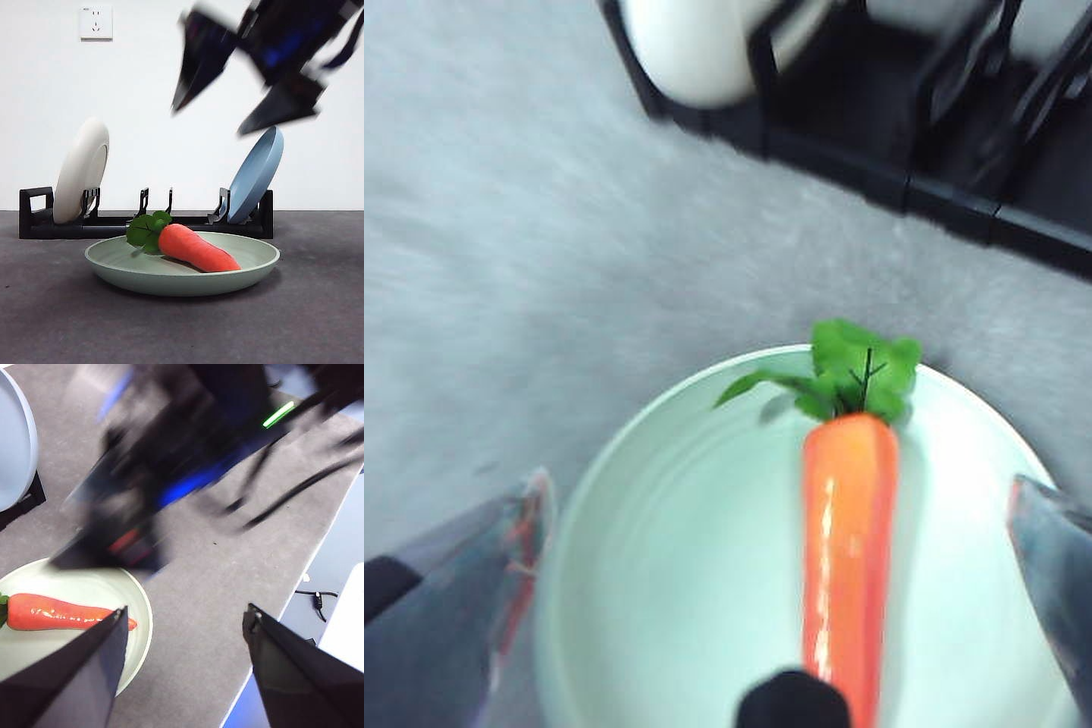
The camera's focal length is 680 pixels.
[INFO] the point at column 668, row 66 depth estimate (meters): 0.311
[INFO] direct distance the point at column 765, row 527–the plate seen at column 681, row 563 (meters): 0.037
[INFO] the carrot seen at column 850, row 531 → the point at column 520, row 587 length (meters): 0.143
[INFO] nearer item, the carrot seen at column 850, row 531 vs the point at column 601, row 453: carrot seen at column 850, row 531
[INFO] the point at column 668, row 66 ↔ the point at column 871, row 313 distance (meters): 0.145
